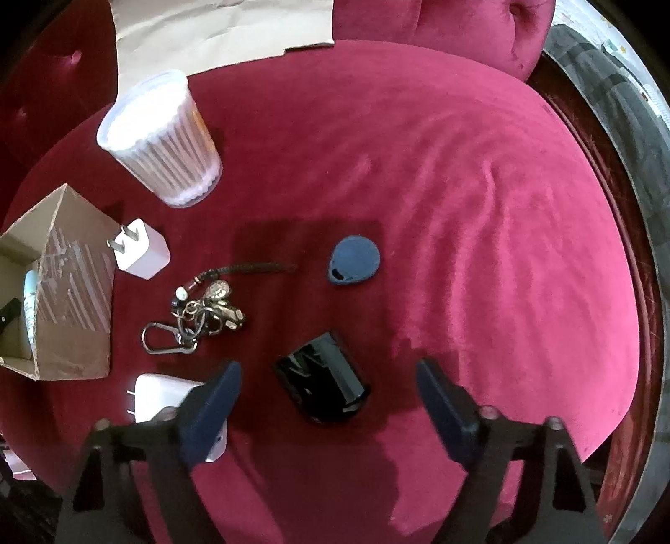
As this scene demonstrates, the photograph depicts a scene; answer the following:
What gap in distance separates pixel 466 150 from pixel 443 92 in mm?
93

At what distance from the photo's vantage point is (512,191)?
16.7 cm

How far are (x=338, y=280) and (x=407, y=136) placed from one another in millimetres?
133

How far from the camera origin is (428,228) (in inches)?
6.09

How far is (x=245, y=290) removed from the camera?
0.470ft

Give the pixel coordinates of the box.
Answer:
[71,293]

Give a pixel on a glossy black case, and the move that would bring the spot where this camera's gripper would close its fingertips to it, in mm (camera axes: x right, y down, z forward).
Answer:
[323,383], offset (-4, 4, -23)

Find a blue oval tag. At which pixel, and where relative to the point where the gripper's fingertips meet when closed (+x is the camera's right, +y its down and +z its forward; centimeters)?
(355, 267), offset (1.3, -4.9, 1.5)

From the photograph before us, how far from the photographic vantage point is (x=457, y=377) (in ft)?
0.45

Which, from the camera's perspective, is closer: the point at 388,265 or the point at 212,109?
the point at 388,265

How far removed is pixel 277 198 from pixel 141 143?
9.3 cm

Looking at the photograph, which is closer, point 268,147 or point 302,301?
point 302,301

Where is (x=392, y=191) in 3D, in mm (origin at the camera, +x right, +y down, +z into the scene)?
(41, -66, 159)

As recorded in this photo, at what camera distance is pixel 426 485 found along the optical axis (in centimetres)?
12.0

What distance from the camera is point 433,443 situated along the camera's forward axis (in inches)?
5.00

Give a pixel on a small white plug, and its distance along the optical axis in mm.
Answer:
(140, 249), 120 mm

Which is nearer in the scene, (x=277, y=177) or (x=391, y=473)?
(x=391, y=473)

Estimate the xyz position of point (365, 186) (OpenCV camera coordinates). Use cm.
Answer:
(2.3, -6.8, 15.9)

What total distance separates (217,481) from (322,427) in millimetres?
80

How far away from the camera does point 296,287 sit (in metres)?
0.14

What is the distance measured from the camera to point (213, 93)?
0.18 metres

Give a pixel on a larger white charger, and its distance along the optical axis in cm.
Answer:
(163, 398), 10.4 cm
